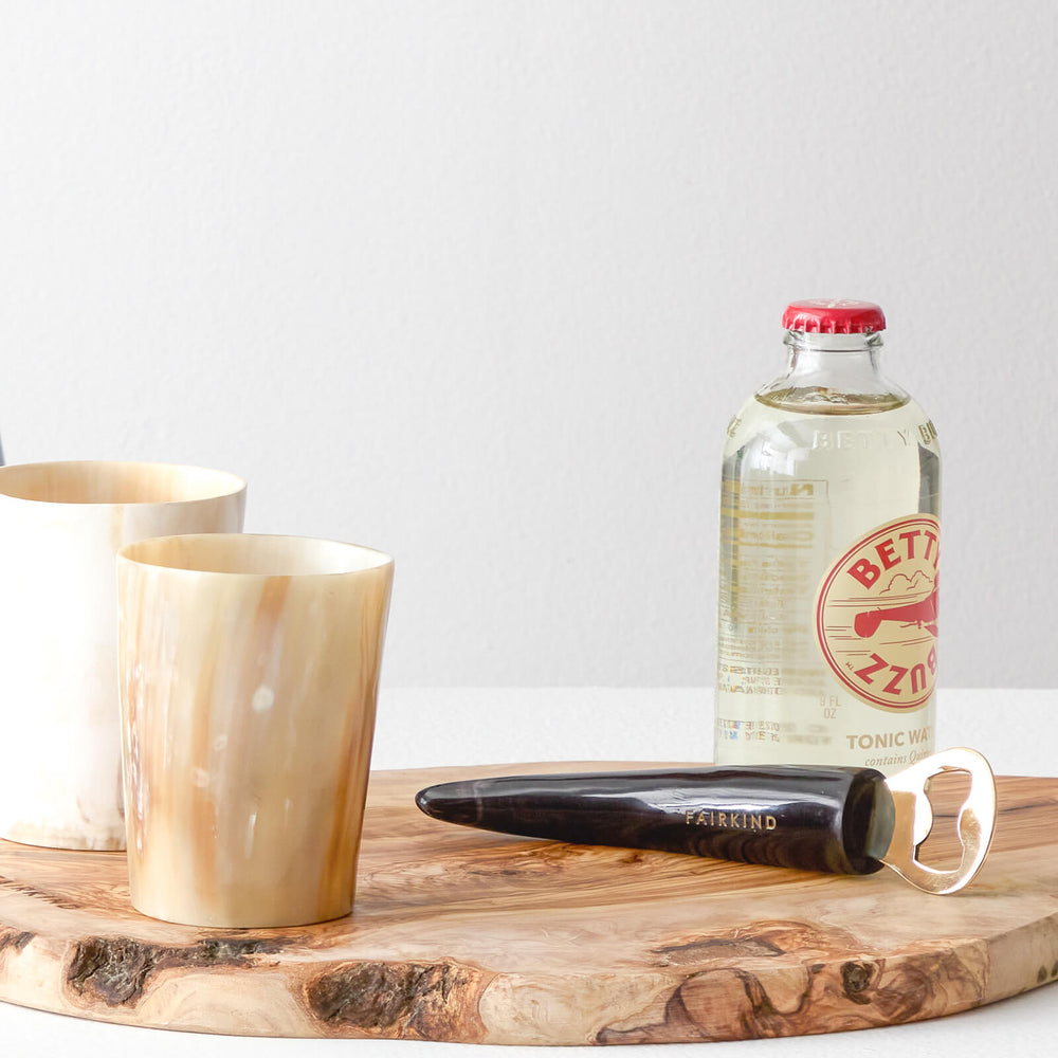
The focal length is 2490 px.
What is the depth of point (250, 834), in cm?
63.1
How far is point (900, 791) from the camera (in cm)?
68.1
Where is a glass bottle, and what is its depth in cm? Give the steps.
Position in the image: (830, 557)
Edges: (823, 763), (836, 303)
Apparent size = sqrt((836 - 823)^2 + (763 - 303)^2) = 460 px
Physical size: about 14.0 cm
Depth = focal length * physical size / apparent size = 2490 * 14.0 / 460 = 75.8 cm
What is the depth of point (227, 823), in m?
0.630
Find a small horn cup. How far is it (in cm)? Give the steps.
Position in the image: (248, 722)
Edges: (238, 925), (257, 537)
Apparent size = sqrt((257 - 238)^2 + (925 - 537)^2) = 388 px
Physical size: about 9.8 cm
Depth = focal length * physical size / apparent size = 2490 * 9.8 / 388 = 62.9 cm
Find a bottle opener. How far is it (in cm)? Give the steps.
Position in the image: (742, 813)
Edges: (416, 800), (991, 821)
Apparent size = sqrt((991 - 416)^2 + (821 - 800)^2) = 575 px
Physical size: about 16.0 cm
Depth = focal length * physical size / apparent size = 2490 * 16.0 / 575 = 69.3 cm
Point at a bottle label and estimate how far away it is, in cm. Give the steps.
Position in the image: (883, 614)
Edges: (873, 705), (896, 518)
Apparent size = sqrt((896 - 873)^2 + (705 - 518)^2) = 188 px
Physical size: about 5.5 cm
Depth = focal length * physical size / apparent size = 2490 * 5.5 / 188 = 72.8 cm
